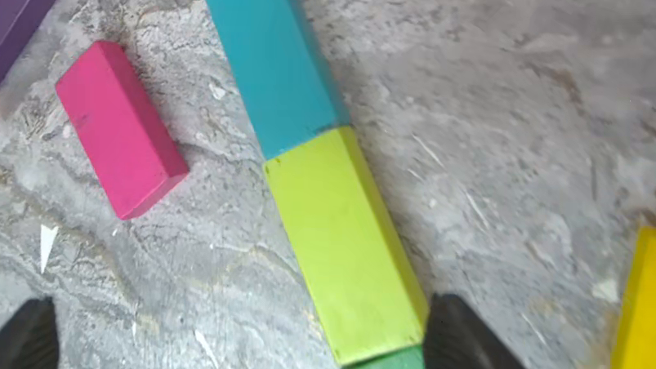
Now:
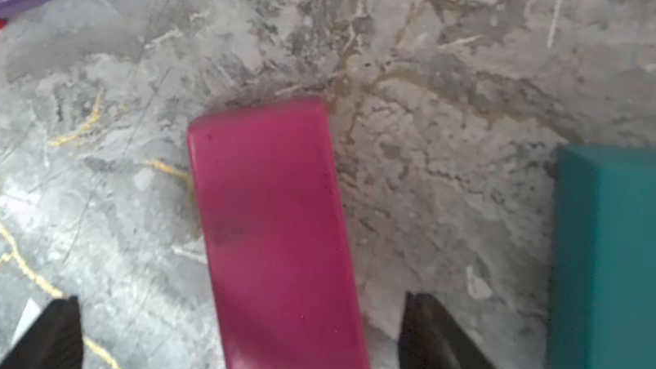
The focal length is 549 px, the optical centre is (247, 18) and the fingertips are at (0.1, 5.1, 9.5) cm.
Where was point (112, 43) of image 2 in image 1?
[35, 75]
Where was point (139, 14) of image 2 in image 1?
[41, 55]
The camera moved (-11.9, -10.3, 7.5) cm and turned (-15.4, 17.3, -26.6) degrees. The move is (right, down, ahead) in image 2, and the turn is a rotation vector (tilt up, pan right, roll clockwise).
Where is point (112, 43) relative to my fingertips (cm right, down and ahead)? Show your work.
In image 1: (35, 75)
Lens distortion: small
With the camera's turn undone = (35, 75) rotated by (15.4, -17.3, 26.6) degrees = (-162, -243)
Disparity in y = -243 - 43 = -286 px
Pixels from centre = -243 - 18 = -261 px
Depth = (focal length · move down - pixels from centre · move ahead) / disparity = (549 · (-10.3) - (-261) · 7.5) / (-286) = (-5654.7 - (-1957.5)) / (-286) = -3697.2 / (-286) = 12.9 cm
Right of the camera = (x - centre x) · depth / focal length = (112 - 247) · 12.9 / 549 = -3.2 cm
Down from the camera = (y - centre y) · depth / focal length = (43 - 18) · 12.9 / 549 = 0.6 cm
From the fingertips = (right, down, depth) - fingertips = (-3.2, 0.6, 12.9) - (0.1, 5.1, 9.5) = (-3.3, -4.5, 3.4) cm
Would the fingertips close on that exact spot? no
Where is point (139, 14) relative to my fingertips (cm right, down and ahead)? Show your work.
In image 1: (41, 55)
Lens distortion: small
With the camera's turn undone = (41, 55) rotated by (15.4, -17.3, 26.6) degrees = (-145, -262)
Disparity in x = -145 - 139 = -284 px
Pixels from centre = -145 - 247 = -392 px
Depth = (focal length · move right - pixels from centre · move ahead) / disparity = (549 · (-11.9) - (-392) · 7.5) / (-284) = (-6533.1 - (-2940)) / (-284) = -3593.1 / (-284) = 12.7 cm
Right of the camera = (x - centre x) · depth / focal length = (139 - 247) · 12.7 / 549 = -2.5 cm
Down from the camera = (y - centre y) · depth / focal length = (14 - 18) · 12.7 / 549 = -0.1 cm
From the fingertips = (right, down, depth) - fingertips = (-2.5, -0.1, 12.7) - (0.1, 5.1, 9.5) = (-2.6, -5.2, 3.2) cm
Would the fingertips close on that exact spot? no
